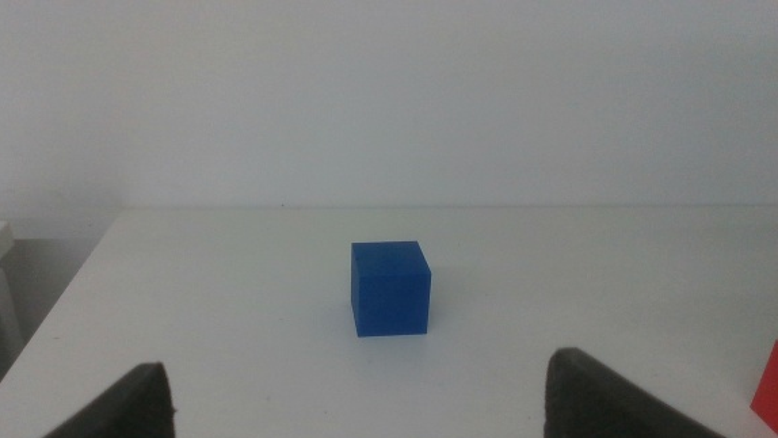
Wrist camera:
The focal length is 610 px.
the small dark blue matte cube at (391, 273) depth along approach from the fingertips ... 0.276 metres.
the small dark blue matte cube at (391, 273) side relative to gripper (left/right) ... Right.
